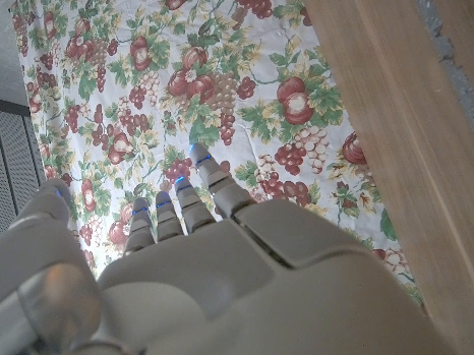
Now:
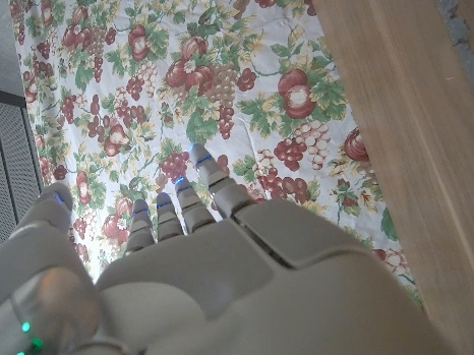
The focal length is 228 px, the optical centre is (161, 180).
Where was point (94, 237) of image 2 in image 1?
[100, 243]
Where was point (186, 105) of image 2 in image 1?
[188, 113]
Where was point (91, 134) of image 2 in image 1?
[95, 143]
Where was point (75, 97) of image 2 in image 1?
[79, 106]
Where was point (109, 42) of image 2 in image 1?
[111, 53]
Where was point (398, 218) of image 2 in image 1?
[396, 218]
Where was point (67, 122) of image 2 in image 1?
[71, 131]
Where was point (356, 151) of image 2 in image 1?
[354, 154]
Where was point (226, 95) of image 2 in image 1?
[226, 102]
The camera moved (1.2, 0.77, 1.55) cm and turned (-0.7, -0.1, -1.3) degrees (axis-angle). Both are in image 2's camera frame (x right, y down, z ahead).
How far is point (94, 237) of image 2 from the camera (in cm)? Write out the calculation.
Same point in image 1: (100, 243)
Lens distortion: small
Corrected for the turn = (100, 243) rotated by (0.7, 0.1, 1.3) degrees = (99, 239)
Parallax in x = 99 − 94 = 5 px, too small to triangulate
Depth ≈ 67.6 cm
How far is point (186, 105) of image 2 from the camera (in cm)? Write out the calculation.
Same point in image 1: (188, 113)
Lens distortion: small, but non-square pixels can throw off triangulation
Depth ≈ 56.9 cm
